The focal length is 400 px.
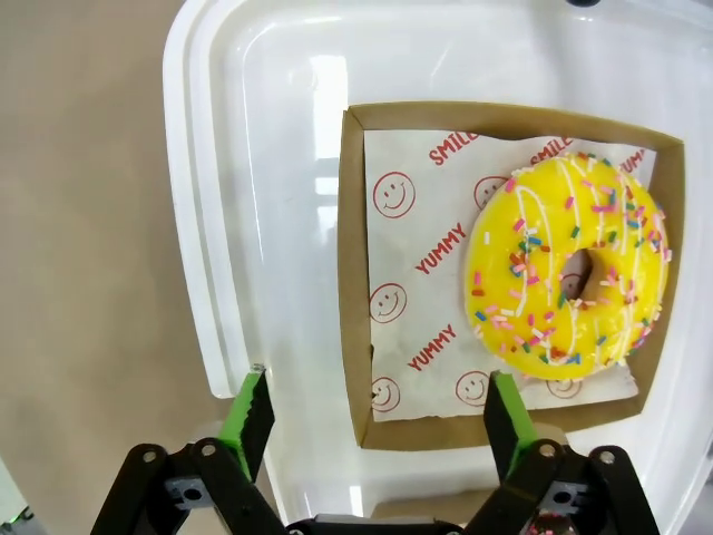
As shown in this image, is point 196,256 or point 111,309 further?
point 111,309

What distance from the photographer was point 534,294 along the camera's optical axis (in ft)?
0.45

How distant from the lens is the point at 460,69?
0.15 m

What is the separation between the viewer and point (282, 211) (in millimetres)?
163

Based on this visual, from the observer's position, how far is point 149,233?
17.2 centimetres

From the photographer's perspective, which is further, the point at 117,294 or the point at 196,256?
the point at 117,294

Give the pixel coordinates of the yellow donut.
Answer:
[569,268]

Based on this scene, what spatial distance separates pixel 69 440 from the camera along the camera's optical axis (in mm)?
208

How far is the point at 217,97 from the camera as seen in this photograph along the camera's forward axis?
0.14 m

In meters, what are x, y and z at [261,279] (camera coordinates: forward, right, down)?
(0.169, -0.041, 0.001)

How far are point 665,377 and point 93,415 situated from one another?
348mm

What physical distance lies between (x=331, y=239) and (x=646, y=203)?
0.13 m

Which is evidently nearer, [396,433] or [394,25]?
[394,25]

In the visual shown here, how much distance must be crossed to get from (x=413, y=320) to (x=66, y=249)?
0.18 m

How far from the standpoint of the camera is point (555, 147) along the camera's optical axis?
5.68 inches

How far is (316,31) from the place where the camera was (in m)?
0.14

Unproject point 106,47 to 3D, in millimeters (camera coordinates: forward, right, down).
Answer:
(147, -123, -112)

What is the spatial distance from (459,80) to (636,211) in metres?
0.09
